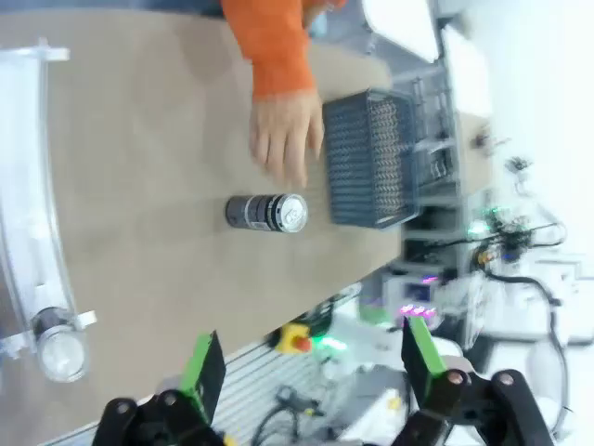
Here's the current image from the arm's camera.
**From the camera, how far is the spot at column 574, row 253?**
313.7 cm

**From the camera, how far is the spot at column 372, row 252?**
92.1 cm

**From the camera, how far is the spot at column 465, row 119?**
218.5 cm

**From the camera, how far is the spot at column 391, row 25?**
95.9 cm

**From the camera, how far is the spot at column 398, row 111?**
79.0 cm

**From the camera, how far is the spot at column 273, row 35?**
37.8 cm

